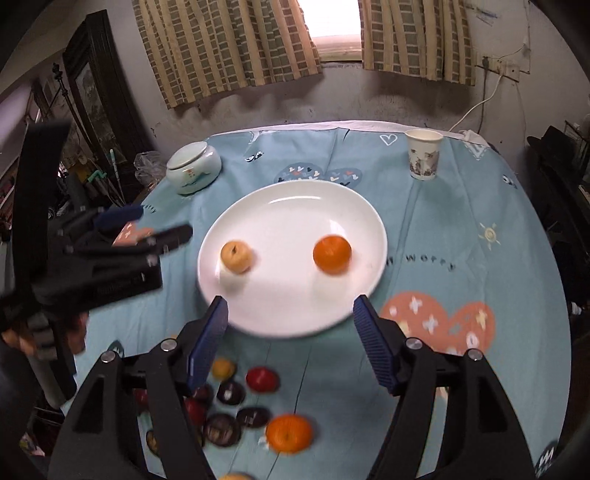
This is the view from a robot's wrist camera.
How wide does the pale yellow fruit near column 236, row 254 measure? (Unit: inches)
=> Approximately 1.6 inches.
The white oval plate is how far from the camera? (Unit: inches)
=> Approximately 10.5 inches.
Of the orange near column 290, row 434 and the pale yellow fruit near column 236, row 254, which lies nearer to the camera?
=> The orange.
